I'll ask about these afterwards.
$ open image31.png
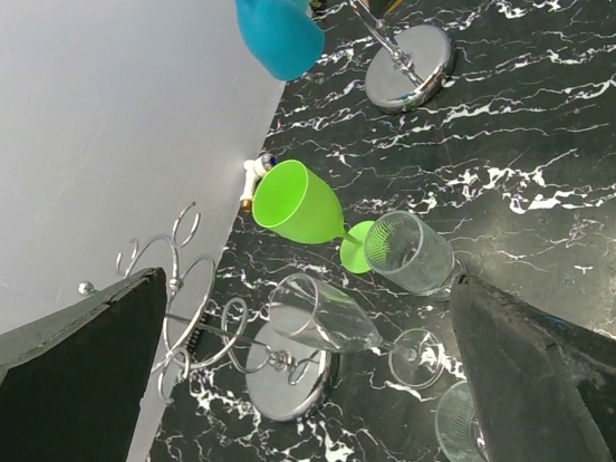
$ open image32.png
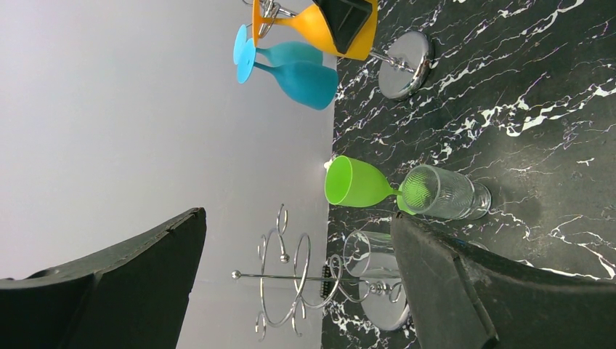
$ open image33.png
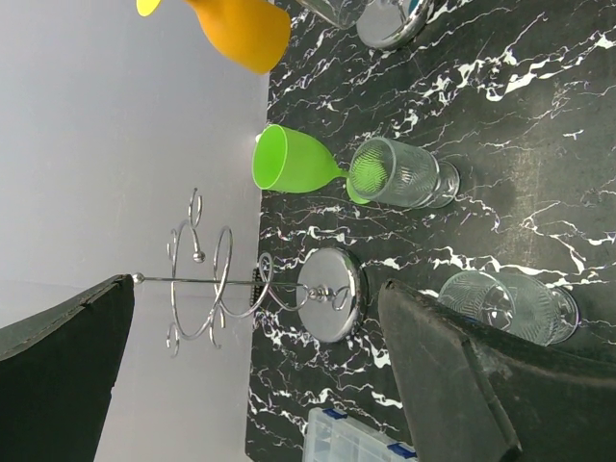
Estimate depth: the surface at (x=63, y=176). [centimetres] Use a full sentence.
The camera sees the surface at (x=63, y=176) at a depth of 64.8 cm.

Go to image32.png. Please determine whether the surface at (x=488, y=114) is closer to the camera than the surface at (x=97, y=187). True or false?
True.

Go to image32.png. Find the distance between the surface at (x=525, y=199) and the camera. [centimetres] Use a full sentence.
The distance from the camera to the surface at (x=525, y=199) is 41.0 cm.

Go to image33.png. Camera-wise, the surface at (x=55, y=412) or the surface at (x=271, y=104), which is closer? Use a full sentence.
The nearer to the camera, of the surface at (x=55, y=412) and the surface at (x=271, y=104), is the surface at (x=55, y=412).

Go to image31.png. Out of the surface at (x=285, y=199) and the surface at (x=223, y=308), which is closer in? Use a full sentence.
Out of the surface at (x=285, y=199) and the surface at (x=223, y=308), closest to the camera is the surface at (x=285, y=199).

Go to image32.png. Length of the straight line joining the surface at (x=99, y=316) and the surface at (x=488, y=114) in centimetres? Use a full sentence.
The surface at (x=99, y=316) and the surface at (x=488, y=114) sit about 54.3 cm from each other.

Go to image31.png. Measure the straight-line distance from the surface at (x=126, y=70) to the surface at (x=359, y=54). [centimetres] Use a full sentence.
Measured point to point, the surface at (x=126, y=70) and the surface at (x=359, y=54) are 38.0 cm apart.

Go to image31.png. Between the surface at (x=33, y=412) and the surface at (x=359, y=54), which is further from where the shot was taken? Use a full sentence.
Looking at the surface at (x=359, y=54) and the surface at (x=33, y=412), the one further back is the surface at (x=359, y=54).

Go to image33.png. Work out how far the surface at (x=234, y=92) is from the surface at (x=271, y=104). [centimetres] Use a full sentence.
Between the surface at (x=234, y=92) and the surface at (x=271, y=104), the distance is 8.2 cm.

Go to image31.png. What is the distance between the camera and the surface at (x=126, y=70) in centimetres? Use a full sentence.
Along the camera's viewing axis, the surface at (x=126, y=70) is 72.3 cm out.

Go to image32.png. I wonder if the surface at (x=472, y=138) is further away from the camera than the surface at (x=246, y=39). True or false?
False.

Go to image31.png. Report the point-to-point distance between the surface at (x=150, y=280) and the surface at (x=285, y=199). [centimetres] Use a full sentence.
The real-world distance between the surface at (x=150, y=280) and the surface at (x=285, y=199) is approximately 42.9 cm.

